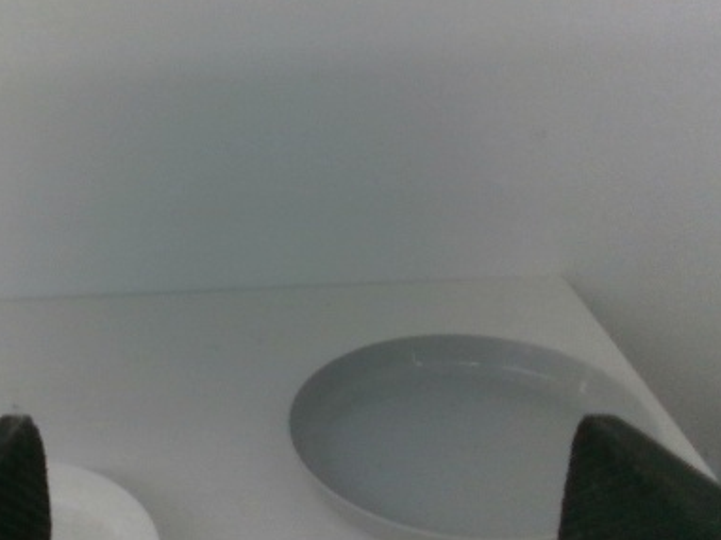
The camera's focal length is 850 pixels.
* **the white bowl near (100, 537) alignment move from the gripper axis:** left 8.0 centimeters, down 18.8 centimeters
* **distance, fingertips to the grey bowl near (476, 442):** 36.9 centimeters
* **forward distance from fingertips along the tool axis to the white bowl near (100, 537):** 22.7 centimeters
